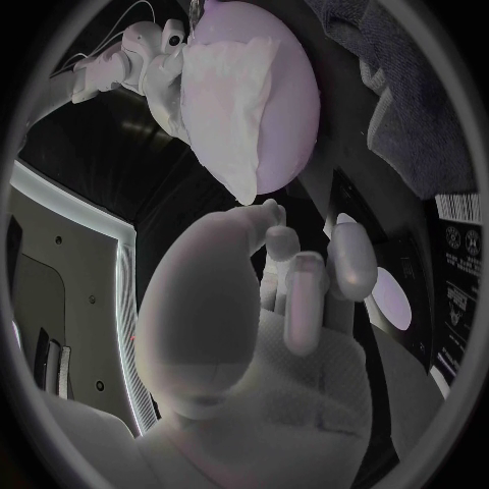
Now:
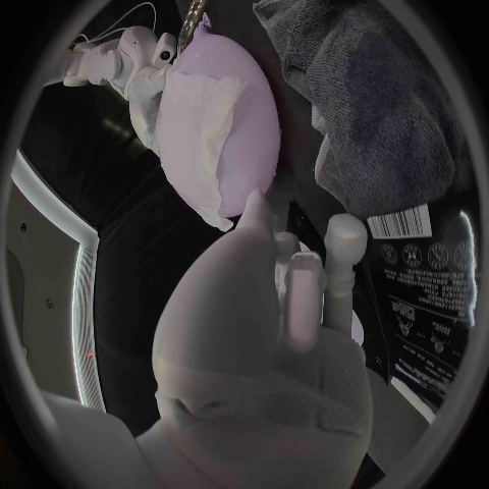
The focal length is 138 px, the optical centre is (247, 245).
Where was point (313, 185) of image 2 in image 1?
[363, 151]
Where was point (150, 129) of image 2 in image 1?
[173, 117]
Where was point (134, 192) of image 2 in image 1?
[165, 182]
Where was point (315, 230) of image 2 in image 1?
[365, 202]
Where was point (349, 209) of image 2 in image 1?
[416, 182]
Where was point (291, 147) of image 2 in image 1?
[334, 109]
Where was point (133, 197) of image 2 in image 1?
[164, 187]
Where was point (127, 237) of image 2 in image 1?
[163, 226]
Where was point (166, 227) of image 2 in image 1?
[200, 211]
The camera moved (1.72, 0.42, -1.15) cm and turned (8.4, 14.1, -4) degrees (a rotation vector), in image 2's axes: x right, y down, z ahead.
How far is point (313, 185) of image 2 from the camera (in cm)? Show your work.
In image 1: (363, 151)
Lens distortion: too large to triangulate
Estimated depth ≈ 15.1 cm
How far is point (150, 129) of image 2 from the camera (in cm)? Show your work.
In image 1: (173, 117)
Lens distortion: too large to triangulate
Estimated depth ≈ 17.6 cm
